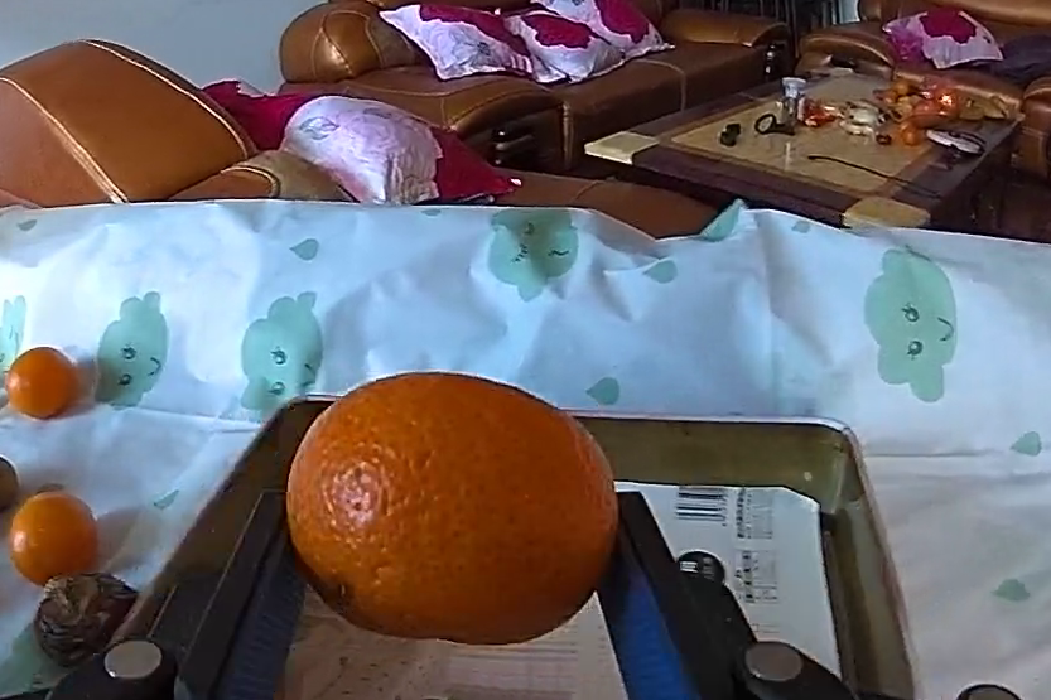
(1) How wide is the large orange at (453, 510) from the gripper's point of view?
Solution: 0.045m.
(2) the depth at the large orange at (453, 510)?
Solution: 0.094m.
